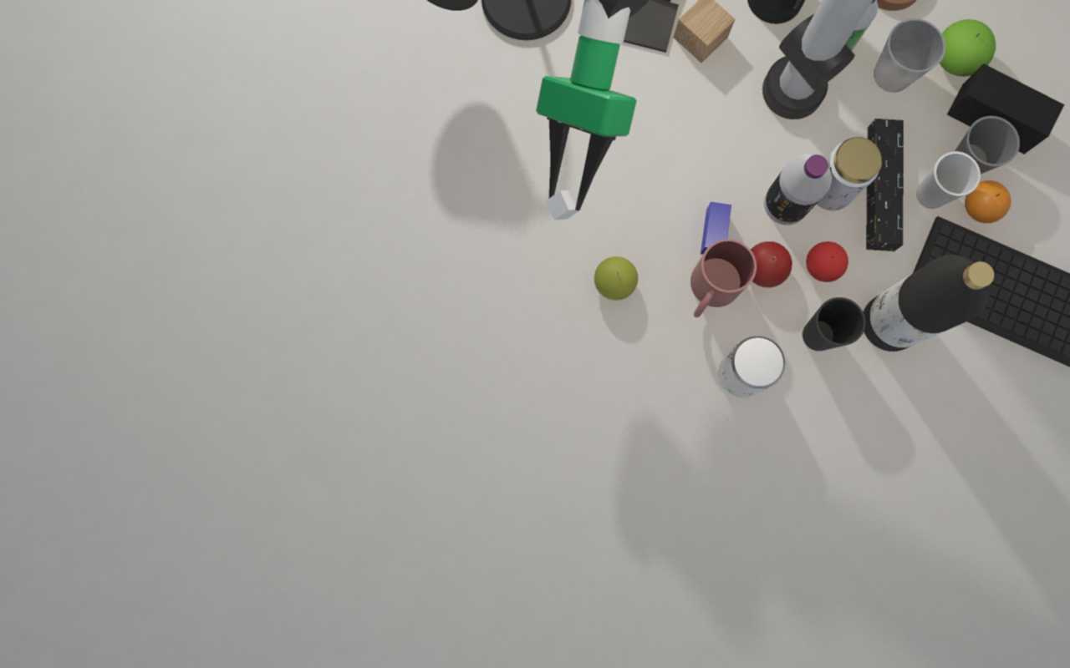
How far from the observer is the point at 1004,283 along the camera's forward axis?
1513 mm

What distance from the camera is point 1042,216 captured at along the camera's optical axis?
60.95 inches

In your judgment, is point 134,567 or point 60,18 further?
point 60,18

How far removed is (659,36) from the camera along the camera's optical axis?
1.59 meters

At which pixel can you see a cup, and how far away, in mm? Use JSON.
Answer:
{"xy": [910, 52], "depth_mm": 1561}

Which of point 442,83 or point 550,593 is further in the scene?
point 442,83

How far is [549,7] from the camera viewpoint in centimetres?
158.7

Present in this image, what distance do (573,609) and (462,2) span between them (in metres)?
0.85

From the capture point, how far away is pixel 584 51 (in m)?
1.21

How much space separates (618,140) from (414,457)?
56.9 cm

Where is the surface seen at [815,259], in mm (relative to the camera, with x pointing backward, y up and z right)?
(-1488, 109, 407)

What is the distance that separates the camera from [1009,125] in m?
1.49

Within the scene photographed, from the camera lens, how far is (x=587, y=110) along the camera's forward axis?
121.2cm

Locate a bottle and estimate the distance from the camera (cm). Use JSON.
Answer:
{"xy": [928, 302], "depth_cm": 128.2}

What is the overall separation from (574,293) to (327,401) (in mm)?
397

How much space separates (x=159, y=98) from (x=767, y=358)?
1.00 metres

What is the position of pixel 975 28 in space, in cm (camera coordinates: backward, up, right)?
(-151.9, 45.3, 65.3)

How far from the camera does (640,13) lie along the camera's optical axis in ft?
5.24
